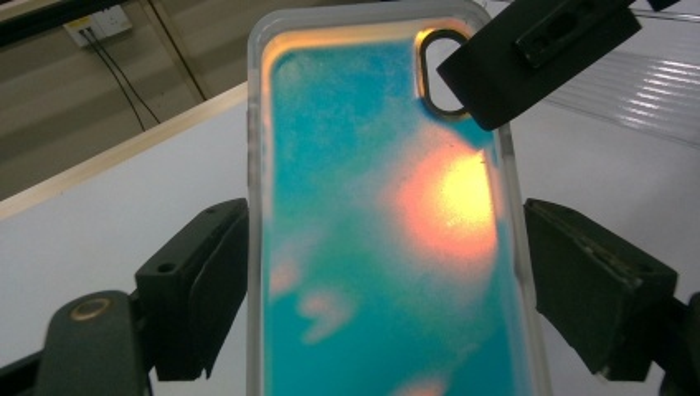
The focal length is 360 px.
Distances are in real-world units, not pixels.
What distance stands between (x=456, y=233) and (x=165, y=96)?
1.521 m

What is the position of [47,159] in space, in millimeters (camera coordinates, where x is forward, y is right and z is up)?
(1217, -1040, 135)

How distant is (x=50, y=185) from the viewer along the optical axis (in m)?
0.410

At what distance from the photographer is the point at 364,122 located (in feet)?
0.301

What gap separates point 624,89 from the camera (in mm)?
270

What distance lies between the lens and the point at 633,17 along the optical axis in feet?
0.263

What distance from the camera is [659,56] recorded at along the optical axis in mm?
289

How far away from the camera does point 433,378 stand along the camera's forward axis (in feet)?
0.256

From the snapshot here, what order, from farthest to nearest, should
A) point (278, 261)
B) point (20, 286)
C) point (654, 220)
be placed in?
point (20, 286), point (654, 220), point (278, 261)

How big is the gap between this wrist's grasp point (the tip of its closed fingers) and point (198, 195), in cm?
22.6

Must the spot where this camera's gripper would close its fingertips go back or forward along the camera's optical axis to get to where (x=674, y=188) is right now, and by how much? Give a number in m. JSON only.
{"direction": "forward", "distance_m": 0.089}

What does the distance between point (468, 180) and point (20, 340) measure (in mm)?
295

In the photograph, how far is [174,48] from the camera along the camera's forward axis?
130.7 centimetres

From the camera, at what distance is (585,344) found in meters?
0.073

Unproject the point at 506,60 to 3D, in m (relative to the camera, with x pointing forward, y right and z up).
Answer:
(0.077, 0.034, 0.030)

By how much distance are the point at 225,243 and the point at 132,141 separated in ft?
1.468

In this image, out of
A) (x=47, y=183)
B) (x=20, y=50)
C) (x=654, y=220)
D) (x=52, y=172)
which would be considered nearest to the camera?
(x=654, y=220)

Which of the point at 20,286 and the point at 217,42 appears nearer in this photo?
the point at 20,286

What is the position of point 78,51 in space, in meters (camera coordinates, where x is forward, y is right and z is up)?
(1.133, -0.868, 0.468)

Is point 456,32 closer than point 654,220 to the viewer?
Yes

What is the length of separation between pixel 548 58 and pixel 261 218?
3.12 inches

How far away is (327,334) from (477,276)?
0.121ft

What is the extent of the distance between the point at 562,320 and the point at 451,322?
0.079 feet

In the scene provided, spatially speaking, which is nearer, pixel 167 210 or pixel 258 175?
pixel 258 175

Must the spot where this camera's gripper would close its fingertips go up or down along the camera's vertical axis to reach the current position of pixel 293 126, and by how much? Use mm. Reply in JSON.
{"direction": "up", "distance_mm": 26}

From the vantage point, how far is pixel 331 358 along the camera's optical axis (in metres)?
0.079

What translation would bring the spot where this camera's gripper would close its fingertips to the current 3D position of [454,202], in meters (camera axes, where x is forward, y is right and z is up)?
(-0.027, 0.016, 0.007)
